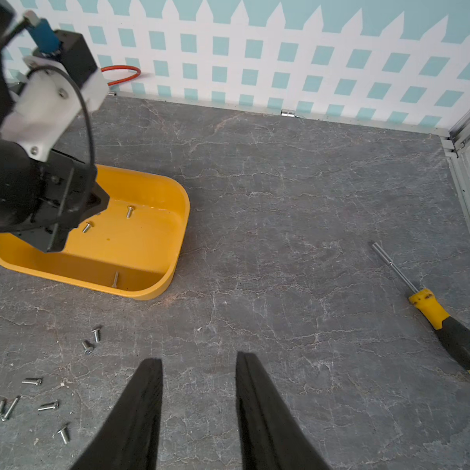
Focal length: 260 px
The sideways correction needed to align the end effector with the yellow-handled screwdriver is 31 cm right.
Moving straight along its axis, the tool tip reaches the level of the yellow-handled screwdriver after 16 cm.
